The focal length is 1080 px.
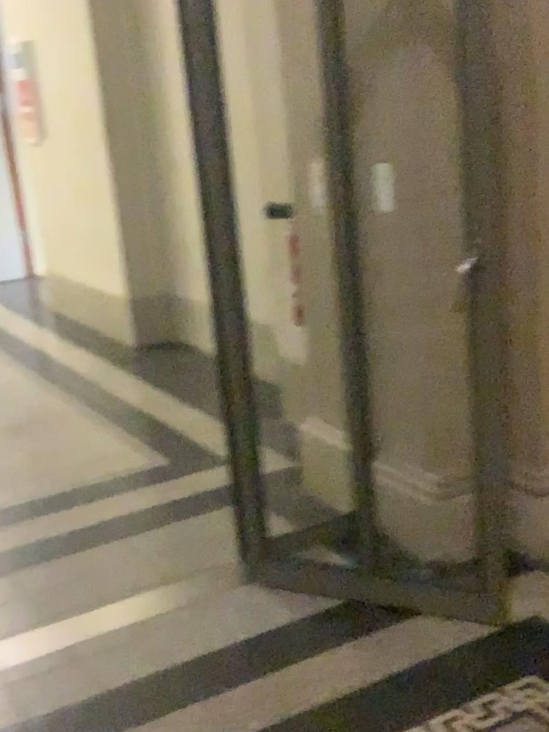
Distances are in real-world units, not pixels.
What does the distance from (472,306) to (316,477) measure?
41.9 inches

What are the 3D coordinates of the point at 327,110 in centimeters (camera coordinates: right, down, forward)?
(17, -80, 340)

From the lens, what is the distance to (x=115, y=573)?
138 inches

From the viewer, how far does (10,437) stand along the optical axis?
16.0 feet

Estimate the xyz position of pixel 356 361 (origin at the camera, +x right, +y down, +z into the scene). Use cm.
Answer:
(27, -1, 358)

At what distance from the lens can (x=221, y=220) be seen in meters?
3.03

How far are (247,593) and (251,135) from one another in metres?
2.22

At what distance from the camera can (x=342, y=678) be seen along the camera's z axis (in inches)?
109

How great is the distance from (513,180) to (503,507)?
0.99 metres

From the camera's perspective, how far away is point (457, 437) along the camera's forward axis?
3253 millimetres

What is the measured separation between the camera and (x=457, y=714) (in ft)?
8.46

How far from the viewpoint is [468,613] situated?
303 cm

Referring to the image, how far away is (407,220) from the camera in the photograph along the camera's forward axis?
3.22 meters

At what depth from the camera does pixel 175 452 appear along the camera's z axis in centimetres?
454

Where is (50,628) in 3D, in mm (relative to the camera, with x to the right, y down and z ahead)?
(-654, 767, 3177)
